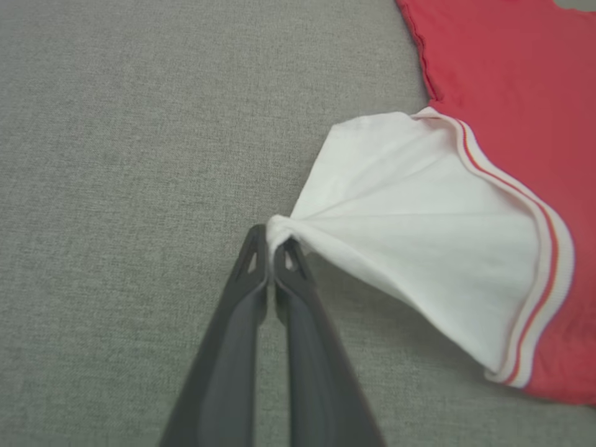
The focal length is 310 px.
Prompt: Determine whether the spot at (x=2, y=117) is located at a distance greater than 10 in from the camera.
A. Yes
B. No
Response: B

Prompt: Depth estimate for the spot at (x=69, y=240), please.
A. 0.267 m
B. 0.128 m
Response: B

